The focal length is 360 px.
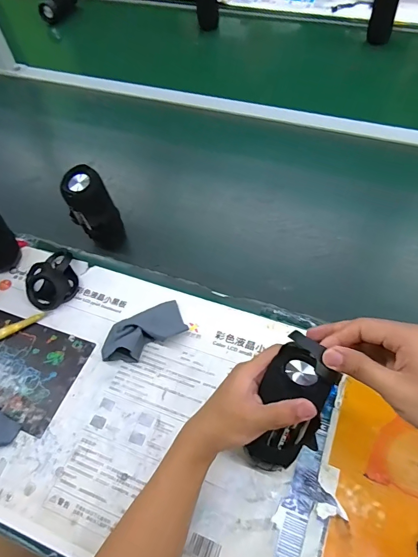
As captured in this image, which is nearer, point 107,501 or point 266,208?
point 107,501

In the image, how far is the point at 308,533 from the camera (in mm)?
399

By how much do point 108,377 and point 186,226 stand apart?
0.35 meters

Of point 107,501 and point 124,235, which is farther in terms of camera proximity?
point 124,235

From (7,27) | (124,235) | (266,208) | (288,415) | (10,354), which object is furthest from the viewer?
(7,27)

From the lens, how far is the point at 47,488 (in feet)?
1.45

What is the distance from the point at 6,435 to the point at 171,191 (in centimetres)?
56.0

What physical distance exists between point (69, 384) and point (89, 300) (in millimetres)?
139

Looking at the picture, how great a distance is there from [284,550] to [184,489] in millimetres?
140

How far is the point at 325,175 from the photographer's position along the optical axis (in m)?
1.03

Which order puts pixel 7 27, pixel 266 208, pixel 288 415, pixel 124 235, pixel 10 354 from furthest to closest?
pixel 7 27 > pixel 266 208 > pixel 124 235 > pixel 10 354 > pixel 288 415

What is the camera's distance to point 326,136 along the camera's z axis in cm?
96.8

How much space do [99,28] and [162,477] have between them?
144.7cm

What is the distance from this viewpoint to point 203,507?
0.42 meters

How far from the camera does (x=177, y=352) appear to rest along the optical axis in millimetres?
533

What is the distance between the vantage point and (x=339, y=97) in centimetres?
134.5

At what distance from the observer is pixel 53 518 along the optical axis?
0.42 metres

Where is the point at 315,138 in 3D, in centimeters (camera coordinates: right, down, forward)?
(27.6, -36.4, 96.2)

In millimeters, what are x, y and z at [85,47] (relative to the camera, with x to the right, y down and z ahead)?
(-434, -807, 1312)

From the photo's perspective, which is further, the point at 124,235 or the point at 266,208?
the point at 266,208

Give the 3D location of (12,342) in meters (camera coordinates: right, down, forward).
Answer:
(-0.304, 0.099, 0.559)

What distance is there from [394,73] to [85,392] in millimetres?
1379

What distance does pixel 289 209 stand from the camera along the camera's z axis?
82.6 centimetres
